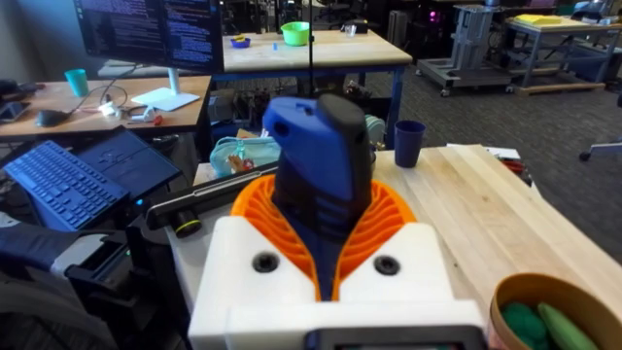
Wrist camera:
<question>Does the bucket at [294, 29] fit in 0.1 m of space side to side?</question>
<answer>no</answer>
